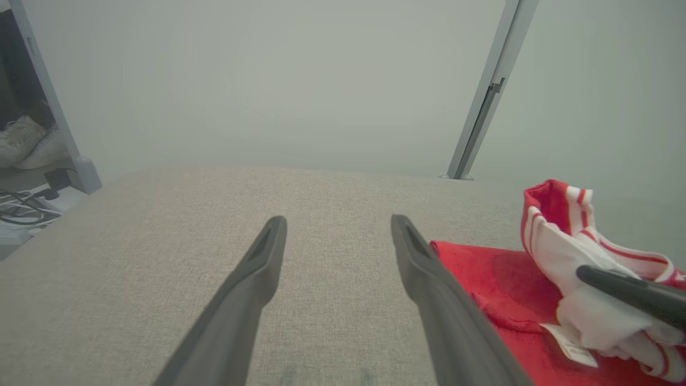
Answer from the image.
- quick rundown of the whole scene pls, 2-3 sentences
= Two dark gripper fingers reach over a mostly empty, light grey-beige surface. A crumpled red and white striped fabric item with a white tag sits at the right, with a dark elongated object in front of it. Behind the surface are pale panels with a metal-looking post, and cables and what look like shoes show at the far left.
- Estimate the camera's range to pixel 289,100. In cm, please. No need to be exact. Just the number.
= 59
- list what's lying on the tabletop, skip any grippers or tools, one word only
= Clothing
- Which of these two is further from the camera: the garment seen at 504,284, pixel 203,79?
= pixel 203,79
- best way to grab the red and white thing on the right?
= Pinch a raised fold gently and lift slowly, since it's soft and crumpled.
